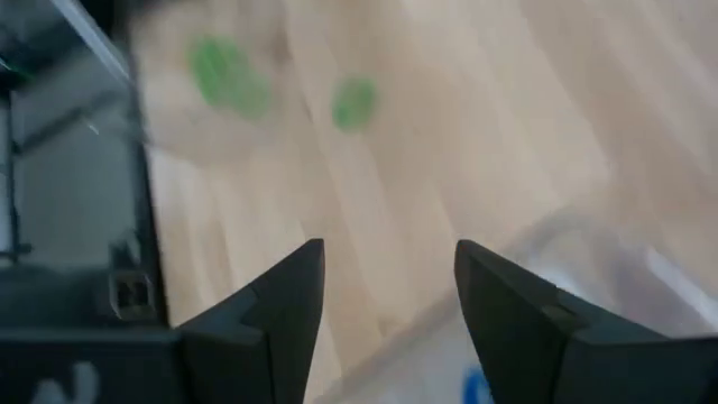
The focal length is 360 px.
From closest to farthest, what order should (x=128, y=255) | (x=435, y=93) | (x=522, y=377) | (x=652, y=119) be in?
1. (x=522, y=377)
2. (x=652, y=119)
3. (x=435, y=93)
4. (x=128, y=255)

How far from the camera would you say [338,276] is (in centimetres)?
34.6

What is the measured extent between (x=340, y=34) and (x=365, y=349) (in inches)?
12.97

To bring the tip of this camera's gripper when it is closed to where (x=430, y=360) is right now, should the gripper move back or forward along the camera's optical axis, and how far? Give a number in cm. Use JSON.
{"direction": "forward", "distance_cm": 19.3}

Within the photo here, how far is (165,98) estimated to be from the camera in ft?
1.580

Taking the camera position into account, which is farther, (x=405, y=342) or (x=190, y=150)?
(x=190, y=150)

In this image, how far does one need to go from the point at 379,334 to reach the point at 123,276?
0.284 m

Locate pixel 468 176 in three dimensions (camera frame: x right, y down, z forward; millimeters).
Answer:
(98, -23, 325)

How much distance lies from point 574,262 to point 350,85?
0.266 m

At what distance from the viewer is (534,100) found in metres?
0.319

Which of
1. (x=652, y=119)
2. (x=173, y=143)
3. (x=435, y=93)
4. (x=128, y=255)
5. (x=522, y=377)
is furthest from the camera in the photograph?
(x=173, y=143)

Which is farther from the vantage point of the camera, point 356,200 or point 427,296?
point 356,200

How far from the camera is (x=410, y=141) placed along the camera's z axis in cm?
35.0

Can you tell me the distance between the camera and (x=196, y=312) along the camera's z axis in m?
0.394

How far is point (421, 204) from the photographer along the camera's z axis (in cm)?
33.4

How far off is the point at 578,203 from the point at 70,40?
29.59 inches

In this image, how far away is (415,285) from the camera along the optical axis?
0.320 meters

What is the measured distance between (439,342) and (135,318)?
320mm

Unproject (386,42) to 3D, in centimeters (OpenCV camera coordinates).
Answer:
(2.9, -16.9, 38.2)

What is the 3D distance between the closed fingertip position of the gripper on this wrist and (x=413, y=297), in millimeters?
222

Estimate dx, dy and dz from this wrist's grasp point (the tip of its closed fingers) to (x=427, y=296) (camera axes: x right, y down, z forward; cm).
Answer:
(4.9, 6.3, 20.5)

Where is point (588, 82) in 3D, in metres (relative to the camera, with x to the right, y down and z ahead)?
(0.195, -0.102, 0.307)

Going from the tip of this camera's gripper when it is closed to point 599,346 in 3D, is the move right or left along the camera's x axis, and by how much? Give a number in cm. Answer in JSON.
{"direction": "right", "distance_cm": 2.5}

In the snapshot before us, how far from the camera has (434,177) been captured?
335 mm

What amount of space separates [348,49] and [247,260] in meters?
0.252

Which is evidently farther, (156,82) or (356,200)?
(156,82)

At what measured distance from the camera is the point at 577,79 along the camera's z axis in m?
0.311
